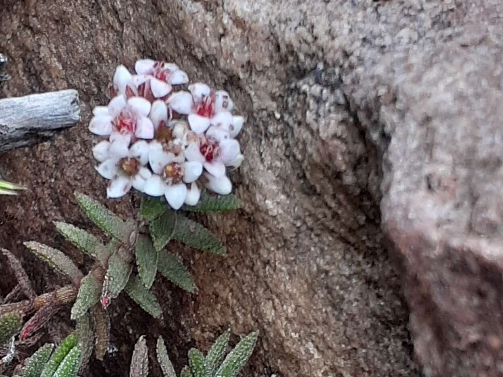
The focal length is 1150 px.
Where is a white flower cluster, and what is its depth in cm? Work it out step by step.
Pixel: (166, 135)
Opposite edges: (95, 107), (237, 166)
Size in the image = sqrt((237 - 95)**2 + (166 - 107)**2) = 154 px
True size ~ 2.2 cm
Depth = focal length * true size / size in the image = 1150 * 2.2 / 154 = 16.4 cm
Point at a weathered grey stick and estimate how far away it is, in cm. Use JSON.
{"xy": [10, 123], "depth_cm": 17.1}
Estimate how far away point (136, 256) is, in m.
0.170
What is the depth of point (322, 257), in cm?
16.7
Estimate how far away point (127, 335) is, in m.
0.188
